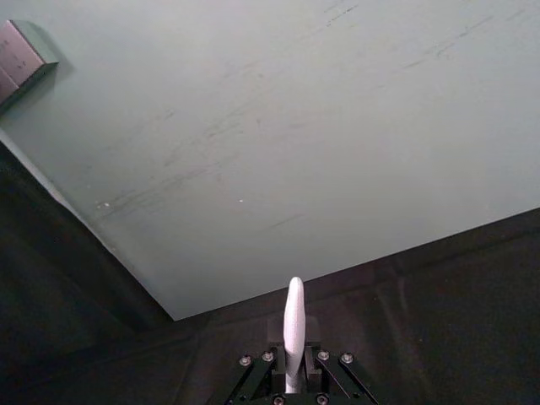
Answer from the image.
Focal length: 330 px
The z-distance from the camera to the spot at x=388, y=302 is 13.9 inches.
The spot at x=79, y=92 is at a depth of 27.4 inches.
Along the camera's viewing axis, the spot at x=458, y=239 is 14.6 inches out.
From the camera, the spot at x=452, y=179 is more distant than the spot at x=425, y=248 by 11.0 inches.
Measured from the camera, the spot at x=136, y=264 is 36.4 inches away.
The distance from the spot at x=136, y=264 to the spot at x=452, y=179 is 32.0 inches.
